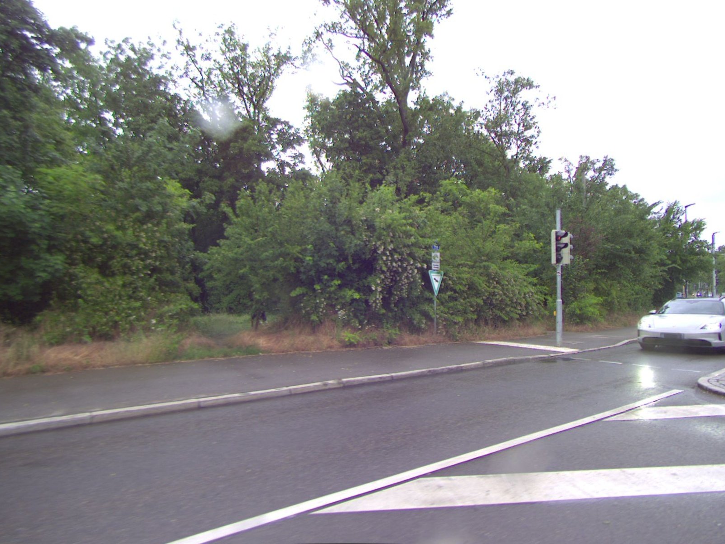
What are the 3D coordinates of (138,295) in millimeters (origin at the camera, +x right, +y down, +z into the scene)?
(-5580, 573, 10972)

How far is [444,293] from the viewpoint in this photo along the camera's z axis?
14039mm

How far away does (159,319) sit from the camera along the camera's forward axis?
11071mm

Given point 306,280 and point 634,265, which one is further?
point 634,265

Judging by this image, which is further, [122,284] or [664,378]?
[122,284]

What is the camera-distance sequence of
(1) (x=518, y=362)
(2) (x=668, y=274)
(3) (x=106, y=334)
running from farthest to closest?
(2) (x=668, y=274) → (3) (x=106, y=334) → (1) (x=518, y=362)

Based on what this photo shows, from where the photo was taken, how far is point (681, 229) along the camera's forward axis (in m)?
32.2

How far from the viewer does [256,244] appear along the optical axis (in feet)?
40.0

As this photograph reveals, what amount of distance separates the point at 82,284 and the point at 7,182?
2460 millimetres

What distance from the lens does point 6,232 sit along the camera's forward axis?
886 cm

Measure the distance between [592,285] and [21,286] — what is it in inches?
862

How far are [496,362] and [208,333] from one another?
25.9ft

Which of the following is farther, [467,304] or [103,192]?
[467,304]

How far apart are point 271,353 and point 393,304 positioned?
4307 mm

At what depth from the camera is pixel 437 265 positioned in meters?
14.0

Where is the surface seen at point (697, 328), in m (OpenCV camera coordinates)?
(8.41, 1.37, 11.46)

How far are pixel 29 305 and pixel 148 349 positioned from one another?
3686 mm

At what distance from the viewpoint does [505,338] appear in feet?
45.2

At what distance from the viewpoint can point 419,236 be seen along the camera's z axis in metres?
12.3

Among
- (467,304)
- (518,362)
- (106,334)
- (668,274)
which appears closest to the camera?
(518,362)

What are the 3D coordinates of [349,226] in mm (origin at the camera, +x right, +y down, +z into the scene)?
(-396, -1259, 12940)

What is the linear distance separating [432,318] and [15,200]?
10.9 metres

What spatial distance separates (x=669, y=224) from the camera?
33.8 metres
